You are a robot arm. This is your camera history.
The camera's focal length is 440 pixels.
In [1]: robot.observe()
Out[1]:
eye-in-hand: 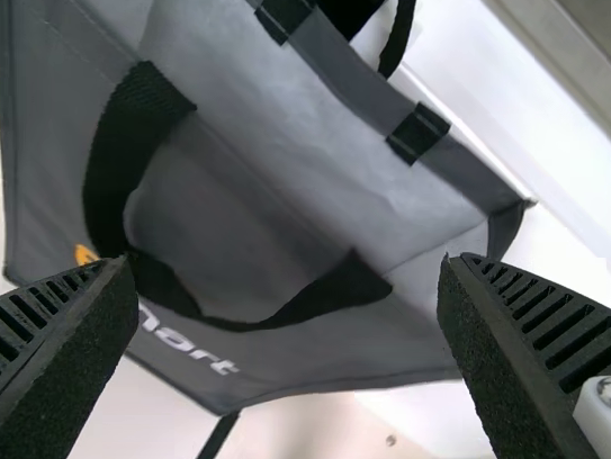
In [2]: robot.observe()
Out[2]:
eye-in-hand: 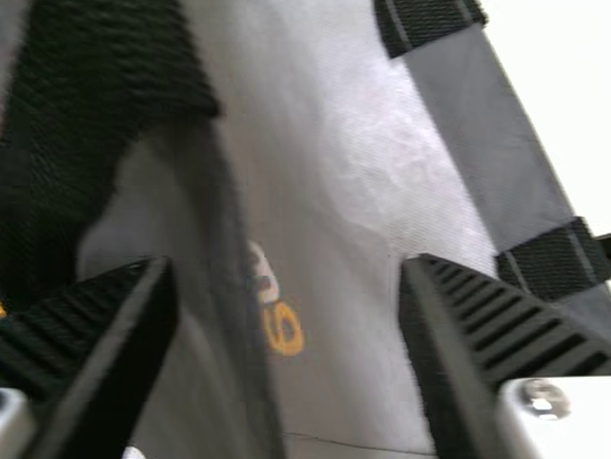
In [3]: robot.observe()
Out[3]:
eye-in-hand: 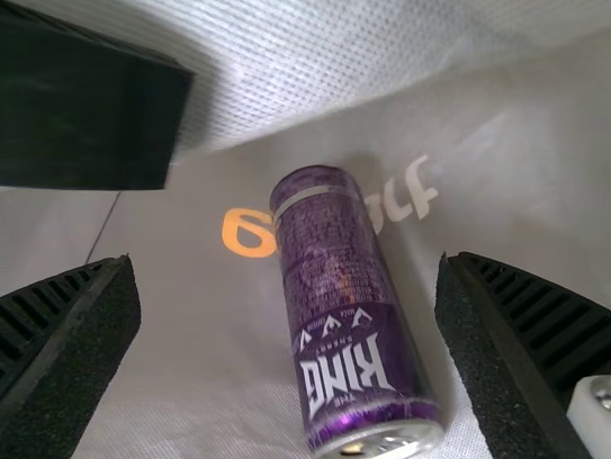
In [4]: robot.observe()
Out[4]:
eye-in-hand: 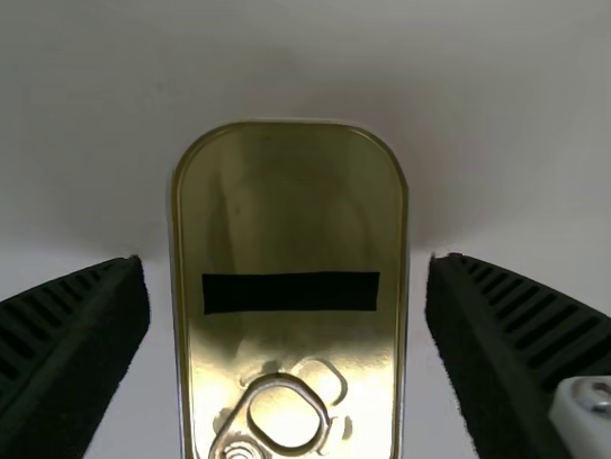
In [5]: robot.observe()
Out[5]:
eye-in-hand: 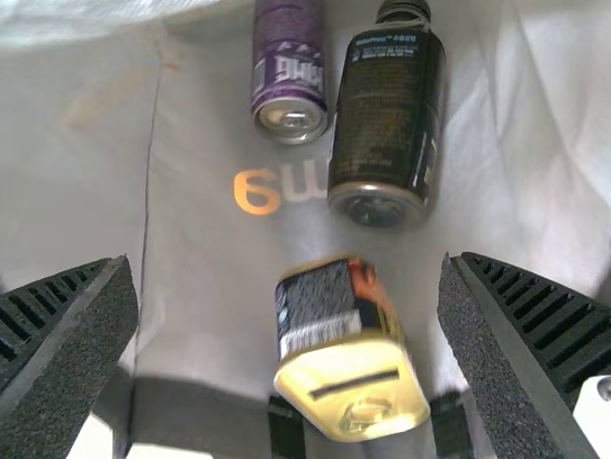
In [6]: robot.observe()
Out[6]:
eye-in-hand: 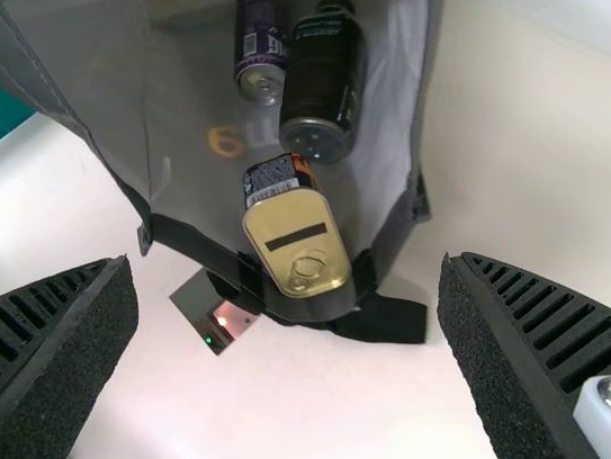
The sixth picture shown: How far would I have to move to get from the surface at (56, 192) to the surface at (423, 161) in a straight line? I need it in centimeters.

36.3

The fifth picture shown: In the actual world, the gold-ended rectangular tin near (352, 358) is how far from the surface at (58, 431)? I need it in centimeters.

12.1

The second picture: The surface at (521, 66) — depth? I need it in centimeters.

46.4

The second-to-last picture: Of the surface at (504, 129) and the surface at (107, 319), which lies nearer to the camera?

surface at (107, 319)

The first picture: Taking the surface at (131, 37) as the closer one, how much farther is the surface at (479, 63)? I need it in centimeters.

22.9

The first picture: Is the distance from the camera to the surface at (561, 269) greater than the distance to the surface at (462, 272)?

yep

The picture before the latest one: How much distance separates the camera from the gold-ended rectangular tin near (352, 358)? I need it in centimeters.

18.0

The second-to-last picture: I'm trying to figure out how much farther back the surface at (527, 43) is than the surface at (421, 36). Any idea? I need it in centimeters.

4.4

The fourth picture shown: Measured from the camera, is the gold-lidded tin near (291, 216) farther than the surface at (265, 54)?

nope

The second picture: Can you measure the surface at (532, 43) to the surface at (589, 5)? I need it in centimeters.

5.9

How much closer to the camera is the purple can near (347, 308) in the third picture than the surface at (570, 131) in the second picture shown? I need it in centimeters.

26.0

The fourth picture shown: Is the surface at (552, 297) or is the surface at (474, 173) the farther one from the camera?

surface at (474, 173)

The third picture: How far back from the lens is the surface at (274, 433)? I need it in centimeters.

19.0

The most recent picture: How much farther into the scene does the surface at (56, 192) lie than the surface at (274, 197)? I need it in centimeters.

17.8

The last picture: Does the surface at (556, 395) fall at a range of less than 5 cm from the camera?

nope

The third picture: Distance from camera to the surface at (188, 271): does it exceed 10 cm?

yep

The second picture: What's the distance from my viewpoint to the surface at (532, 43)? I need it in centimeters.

45.1

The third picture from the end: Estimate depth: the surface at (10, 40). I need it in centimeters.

14.2

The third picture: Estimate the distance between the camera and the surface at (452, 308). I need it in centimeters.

10.5

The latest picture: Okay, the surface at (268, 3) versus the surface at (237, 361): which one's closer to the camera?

surface at (237, 361)

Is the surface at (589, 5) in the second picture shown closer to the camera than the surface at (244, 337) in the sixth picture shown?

nope

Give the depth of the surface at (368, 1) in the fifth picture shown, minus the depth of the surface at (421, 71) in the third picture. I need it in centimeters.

28.5

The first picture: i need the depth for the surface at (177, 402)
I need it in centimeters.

50.7

